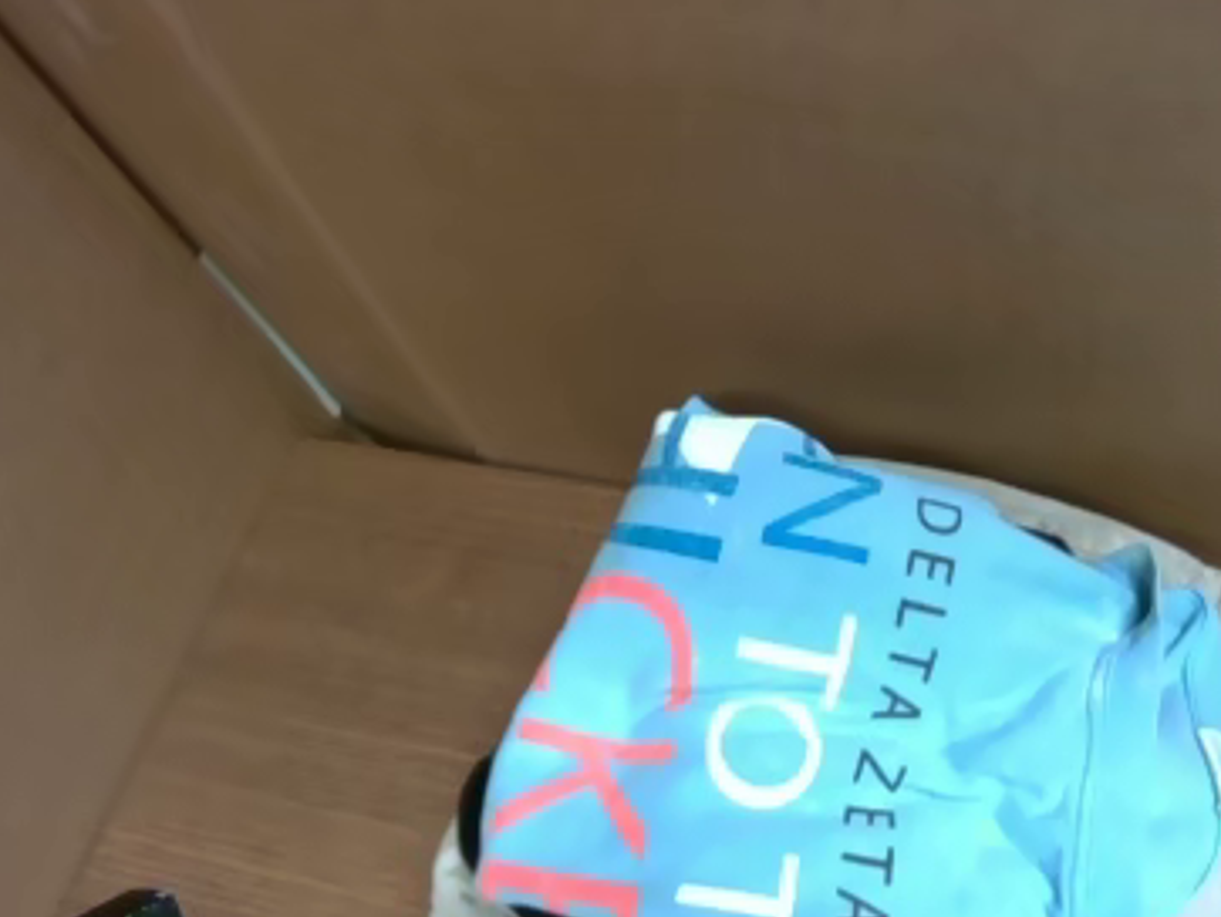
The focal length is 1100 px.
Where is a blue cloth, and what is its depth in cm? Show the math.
Position in the image: (858, 777)
Opposite edges: (574, 610), (1175, 910)
Size in the image = sqrt((1175 - 574)^2 + (910 - 610)^2) = 672 px
Real size: about 20.5 cm
Distance from the camera = focal length * real size / size in the image = 1100 * 20.5 / 672 = 33.6 cm
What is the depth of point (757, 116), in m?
0.319
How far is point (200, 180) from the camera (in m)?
0.435
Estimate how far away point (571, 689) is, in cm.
35.0
